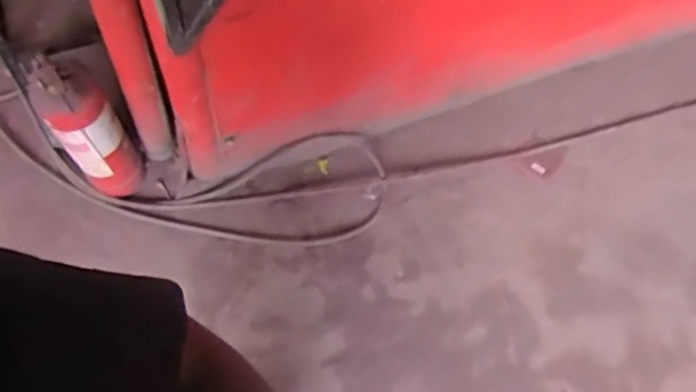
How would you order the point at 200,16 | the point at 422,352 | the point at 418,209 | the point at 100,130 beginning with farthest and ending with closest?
the point at 418,209
the point at 422,352
the point at 100,130
the point at 200,16

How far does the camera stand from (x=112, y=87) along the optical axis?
59.97 inches

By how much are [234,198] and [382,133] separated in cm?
44.4

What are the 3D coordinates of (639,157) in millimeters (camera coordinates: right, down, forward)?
(822, -110, 1826)

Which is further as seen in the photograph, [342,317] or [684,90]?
[684,90]

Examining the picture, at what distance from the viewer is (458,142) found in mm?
1786

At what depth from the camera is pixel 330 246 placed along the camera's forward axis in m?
1.644

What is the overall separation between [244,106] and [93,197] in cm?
50.5

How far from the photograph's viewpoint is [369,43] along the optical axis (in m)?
1.396

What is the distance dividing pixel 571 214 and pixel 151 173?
1109 mm

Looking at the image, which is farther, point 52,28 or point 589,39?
point 589,39

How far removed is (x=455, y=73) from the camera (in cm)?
161.6

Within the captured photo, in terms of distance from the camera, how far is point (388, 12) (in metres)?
1.327

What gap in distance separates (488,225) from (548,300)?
0.242 metres

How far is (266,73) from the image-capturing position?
138.7 centimetres

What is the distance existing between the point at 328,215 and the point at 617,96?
0.937m

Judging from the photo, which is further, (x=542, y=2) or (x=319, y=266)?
(x=319, y=266)

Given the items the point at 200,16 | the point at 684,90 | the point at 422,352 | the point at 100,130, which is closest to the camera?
the point at 200,16

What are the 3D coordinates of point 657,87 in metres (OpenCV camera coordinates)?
(0.915, -0.322, 1.919)

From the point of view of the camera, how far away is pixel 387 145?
177.6cm

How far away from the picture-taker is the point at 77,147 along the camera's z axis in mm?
1395

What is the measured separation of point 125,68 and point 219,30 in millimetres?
273

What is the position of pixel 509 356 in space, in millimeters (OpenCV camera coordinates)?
(382, 379, 1534)
